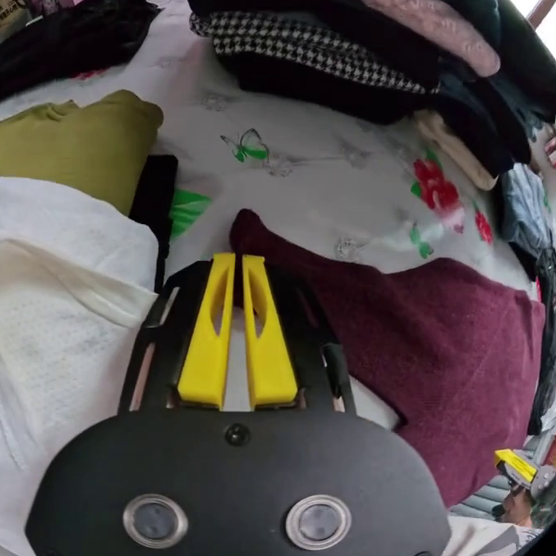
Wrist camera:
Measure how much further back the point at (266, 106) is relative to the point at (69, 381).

roughly 21.4 centimeters

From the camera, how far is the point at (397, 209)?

roughly 34.2 centimeters

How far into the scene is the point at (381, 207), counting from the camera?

roughly 32.9 centimeters

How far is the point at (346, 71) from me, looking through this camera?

roughly 24.1 centimeters

